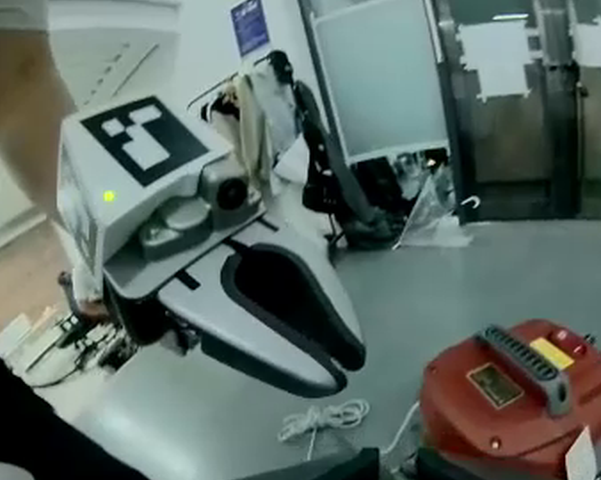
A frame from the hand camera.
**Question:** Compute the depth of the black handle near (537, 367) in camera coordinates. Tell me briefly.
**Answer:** Somewhere near 0.6 feet.

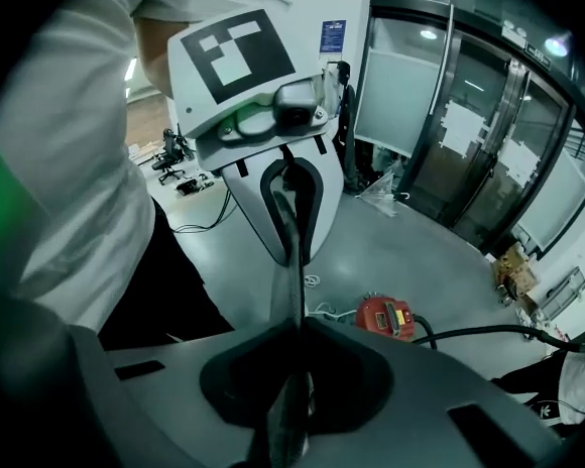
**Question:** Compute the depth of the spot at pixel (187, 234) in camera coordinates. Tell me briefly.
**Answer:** Somewhere near 4.8 feet.

